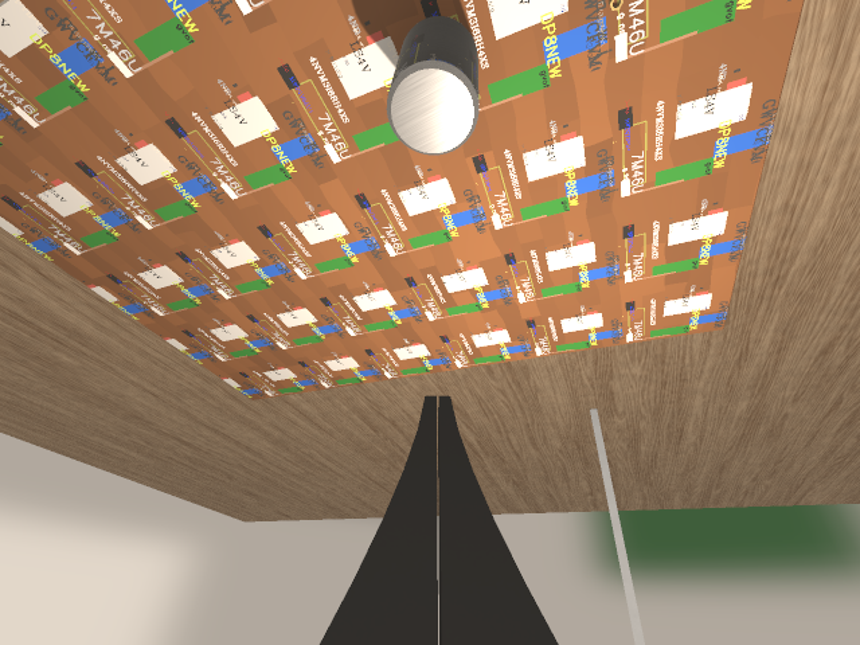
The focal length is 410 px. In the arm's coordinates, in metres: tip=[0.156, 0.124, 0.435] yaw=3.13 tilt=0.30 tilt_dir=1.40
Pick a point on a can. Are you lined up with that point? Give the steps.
Can: at (434, 88)
Where the gripper would land: (461, 3)
Offset right in the image ≈ -0.017 m
Offset up in the image ≈ -0.025 m
Image right, in the arm's axes = (cos(yaw), sin(yaw)) = (cos(3.13), sin(3.13)) = (-1.000, 0.012)
Image up, in the arm's axes = (-sin(yaw), cos(yaw)) = (-0.012, -1.000)
Move = offset right · image right + offset up · image up = -0.017 · (-1.000, 0.012) + (-0.025) · (-0.012, -1.000) = (0.017, 0.025) m
Target = tip + move = (0.156, 0.124) + (0.017, 0.025) = (0.173, 0.149) m
Distance to move = √(0.017² + 0.025²) = 0.030 m
Lined up (within 0.02 m)? 0.030 ≥ 0.02, so no
